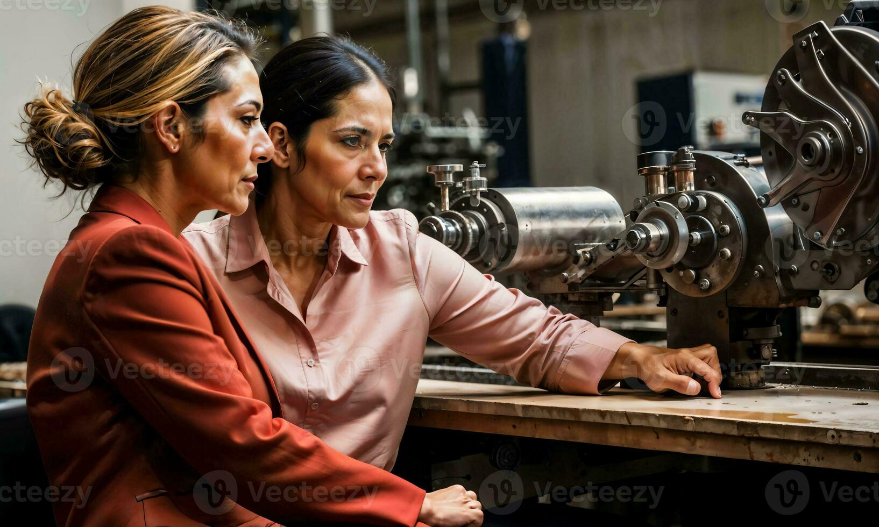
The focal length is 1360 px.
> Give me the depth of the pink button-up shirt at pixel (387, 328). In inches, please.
Close to 95.5 in.
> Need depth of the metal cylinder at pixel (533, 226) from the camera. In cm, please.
Its depth is about 265.1 cm.
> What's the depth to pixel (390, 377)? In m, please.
The depth is 2.407 m.
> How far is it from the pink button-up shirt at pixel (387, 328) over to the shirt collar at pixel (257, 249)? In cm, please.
The distance is about 26.9 cm.
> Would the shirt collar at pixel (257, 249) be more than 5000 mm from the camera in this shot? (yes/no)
No
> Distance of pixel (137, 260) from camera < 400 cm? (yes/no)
Yes
